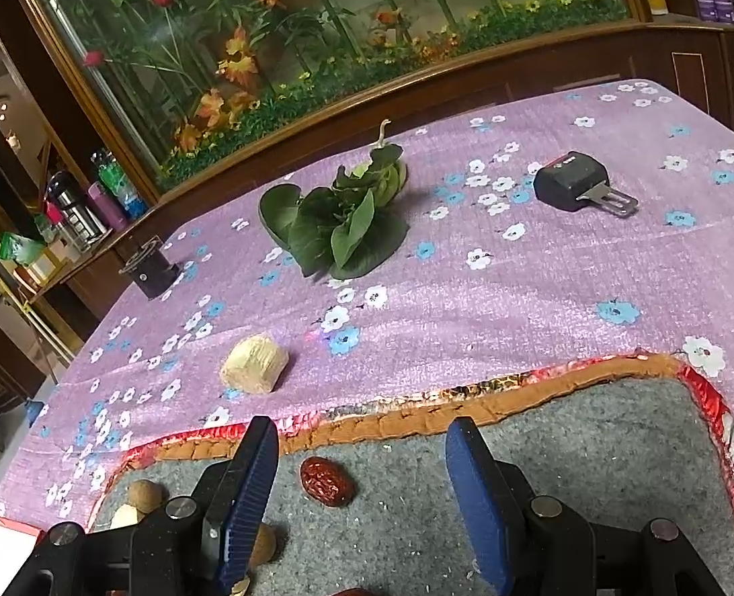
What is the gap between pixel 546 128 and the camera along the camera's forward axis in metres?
0.405

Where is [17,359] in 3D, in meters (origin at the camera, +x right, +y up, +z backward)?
(-3.161, -0.496, -2.738)

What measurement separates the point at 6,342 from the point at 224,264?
3773mm

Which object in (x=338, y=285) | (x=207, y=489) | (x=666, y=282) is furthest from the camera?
(x=338, y=285)

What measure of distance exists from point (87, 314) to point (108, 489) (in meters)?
2.174

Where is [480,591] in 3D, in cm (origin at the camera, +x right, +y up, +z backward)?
(4.5, -11.1, -12.5)

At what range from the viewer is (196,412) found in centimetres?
29.2

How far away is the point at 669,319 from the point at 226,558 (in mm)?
225

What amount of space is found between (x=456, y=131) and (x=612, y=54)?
917 mm

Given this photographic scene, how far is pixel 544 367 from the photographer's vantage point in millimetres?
191

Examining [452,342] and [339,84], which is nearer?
[452,342]

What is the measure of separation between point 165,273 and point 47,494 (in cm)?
34.1

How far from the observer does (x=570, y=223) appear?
0.907 ft

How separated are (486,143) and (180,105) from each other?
1250 millimetres

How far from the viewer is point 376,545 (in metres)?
0.158

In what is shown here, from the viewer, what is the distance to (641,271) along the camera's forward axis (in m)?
0.212

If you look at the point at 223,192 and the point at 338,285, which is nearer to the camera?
the point at 338,285

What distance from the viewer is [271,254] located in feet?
1.490

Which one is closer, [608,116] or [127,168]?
[608,116]

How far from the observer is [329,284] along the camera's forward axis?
1.148 ft

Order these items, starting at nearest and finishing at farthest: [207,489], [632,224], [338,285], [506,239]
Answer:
[207,489]
[632,224]
[506,239]
[338,285]

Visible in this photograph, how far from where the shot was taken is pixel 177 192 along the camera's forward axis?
4.487 ft

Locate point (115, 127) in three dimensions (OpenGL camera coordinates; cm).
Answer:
(-93.1, 65.8, -125.4)
